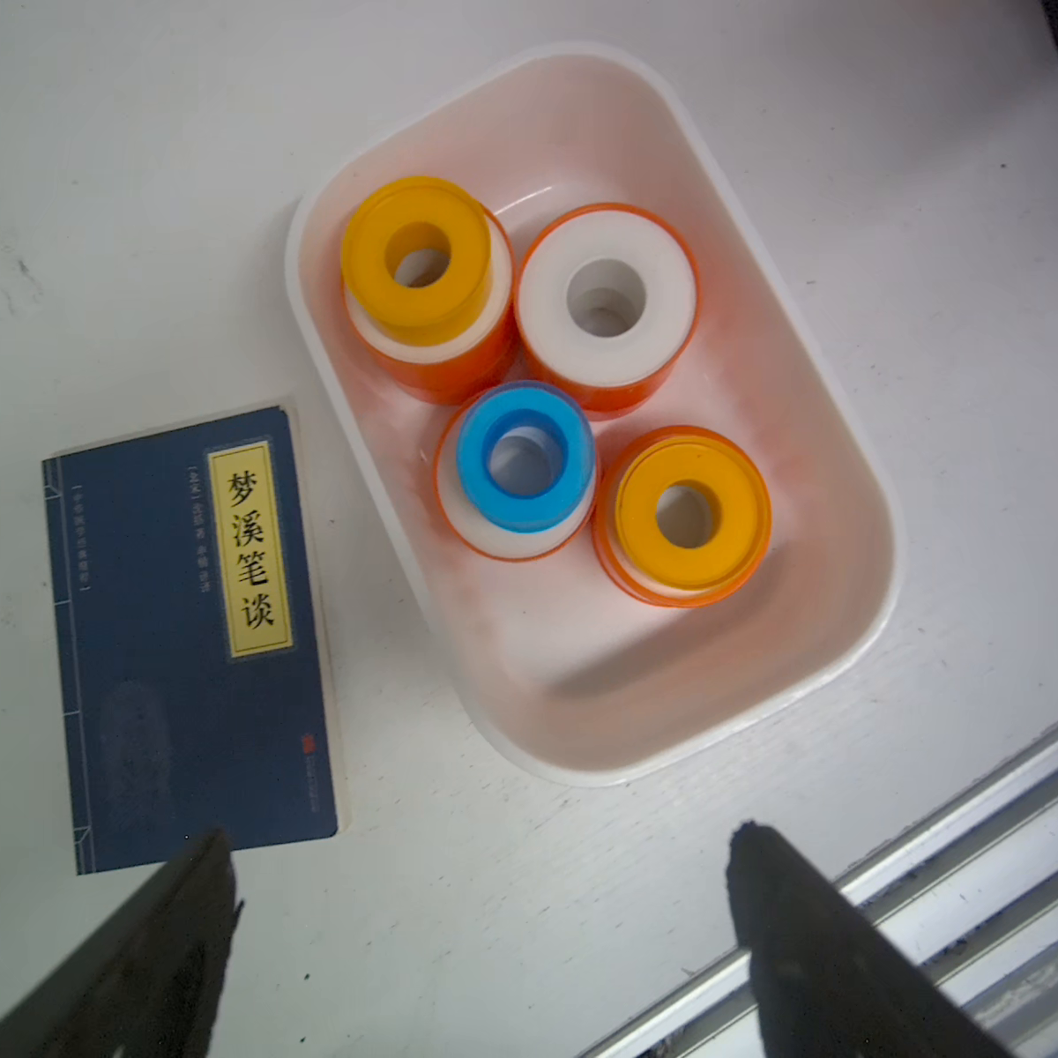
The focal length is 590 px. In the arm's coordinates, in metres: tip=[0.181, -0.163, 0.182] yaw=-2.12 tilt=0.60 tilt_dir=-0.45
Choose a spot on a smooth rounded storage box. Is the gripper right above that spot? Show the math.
Smooth rounded storage box: pixel (632, 682)
Where the gripper would land: (526, 695)
Error right in the image ≈ 0.046 m
Error up in the image ≈ 0.005 m
Image right, in the arm's axes = (cos(yaw), sin(yaw)) = (cos(-2.12), sin(-2.12)) = (-0.522, -0.853)
Image up, in the arm's axes = (-sin(yaw), cos(yaw)) = (0.853, -0.522)
Move = error right × image right + error up × image up = 0.046 × (-0.522, -0.853) + 0.005 × (0.853, -0.522) = (-0.020, -0.042) m
Target = tip + move = (0.181, -0.163) + (-0.020, -0.042) = (0.161, -0.205) m
Length of the move = √((-0.020)² + (-0.042)²) = 0.047 m
Lined up (within 0.02 m)? 0.047 ≥ 0.02, so no
